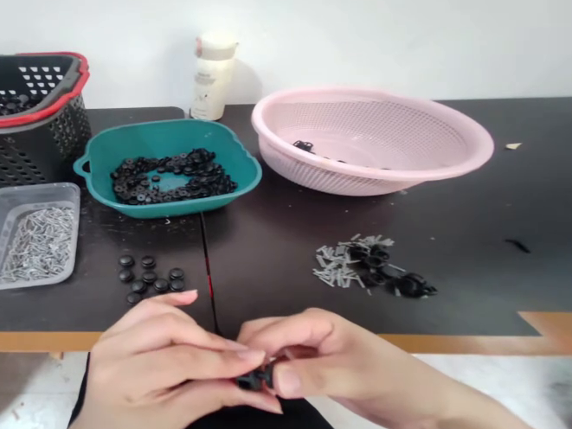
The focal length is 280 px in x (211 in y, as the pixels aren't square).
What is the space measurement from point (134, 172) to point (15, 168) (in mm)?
169

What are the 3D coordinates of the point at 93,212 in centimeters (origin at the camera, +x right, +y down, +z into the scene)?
(-25.2, -0.1, 32.0)

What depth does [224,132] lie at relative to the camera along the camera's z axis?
390 millimetres

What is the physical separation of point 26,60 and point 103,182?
281 millimetres

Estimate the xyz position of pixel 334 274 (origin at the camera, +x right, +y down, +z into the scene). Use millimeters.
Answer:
(47, 89, 375)

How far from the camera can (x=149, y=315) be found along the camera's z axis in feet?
0.490

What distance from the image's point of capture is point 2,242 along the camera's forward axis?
23.0 centimetres

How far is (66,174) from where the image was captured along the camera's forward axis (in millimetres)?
298

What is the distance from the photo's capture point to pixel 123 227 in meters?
0.320

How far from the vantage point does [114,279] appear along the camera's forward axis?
27.8 cm

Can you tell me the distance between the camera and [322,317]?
21.5cm

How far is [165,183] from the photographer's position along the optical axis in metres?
0.387

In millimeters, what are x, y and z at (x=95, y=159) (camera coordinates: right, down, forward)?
(-239, -98, 304)

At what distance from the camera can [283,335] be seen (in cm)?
19.1
